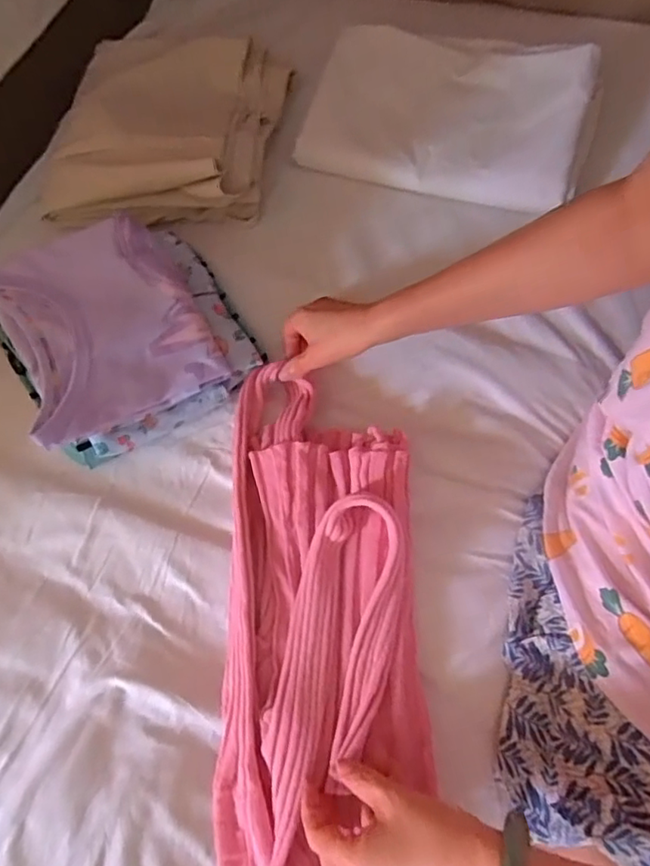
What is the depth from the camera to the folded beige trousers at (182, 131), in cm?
70.0
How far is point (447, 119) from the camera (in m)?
0.660
